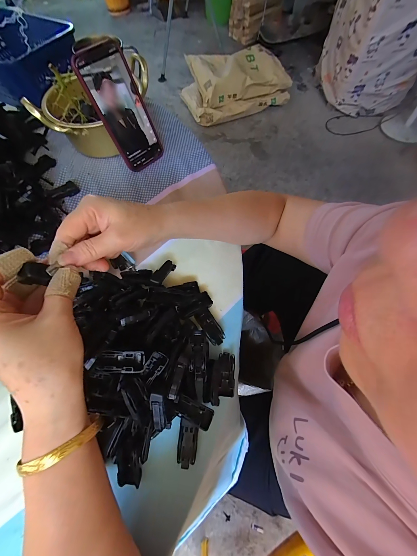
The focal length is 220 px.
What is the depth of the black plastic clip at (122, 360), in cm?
21.6
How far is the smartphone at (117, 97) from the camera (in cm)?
36.1
